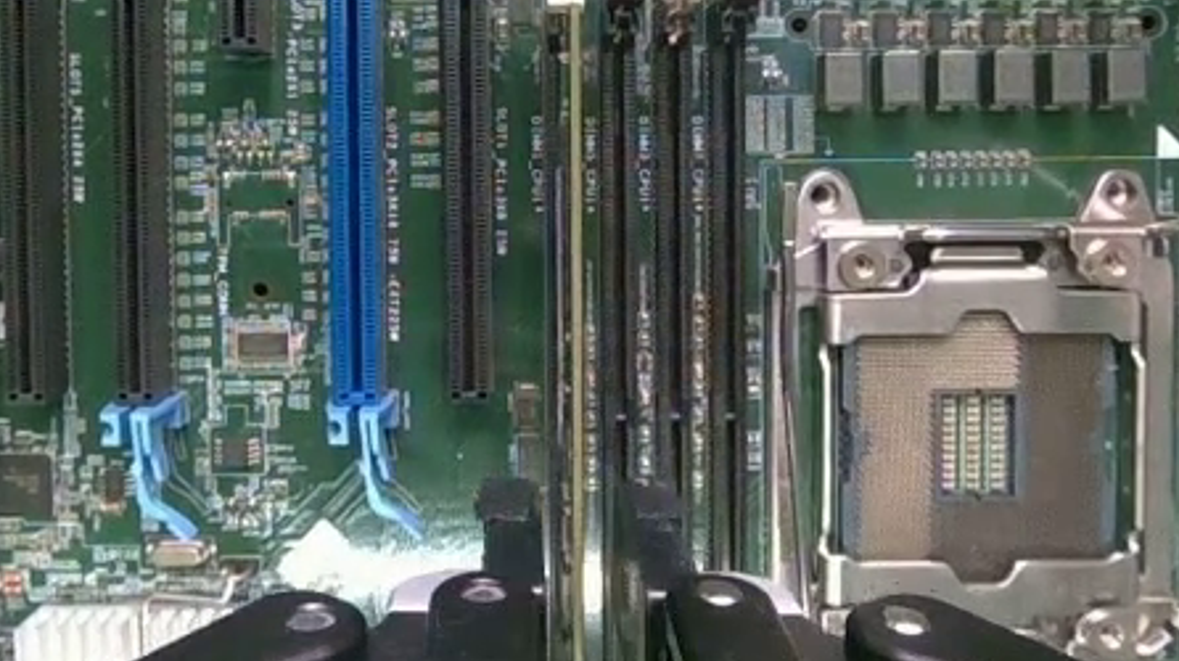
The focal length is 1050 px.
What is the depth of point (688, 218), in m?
0.194
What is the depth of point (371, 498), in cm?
18.2
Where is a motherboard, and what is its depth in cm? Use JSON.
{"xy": [458, 96], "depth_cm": 19.4}
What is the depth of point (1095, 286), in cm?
19.3
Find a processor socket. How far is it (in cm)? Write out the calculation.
Position in the image: (987, 355)
Edge pixels: (793, 426), (1173, 416)
Size in pixels = sqrt((1173 - 793)^2 + (426 - 416)^2) = 380 px
Actual size: about 7.2 cm
Distance from the camera = focal length * actual size / size in pixels = 1050 * 7.2 / 380 = 19.9 cm
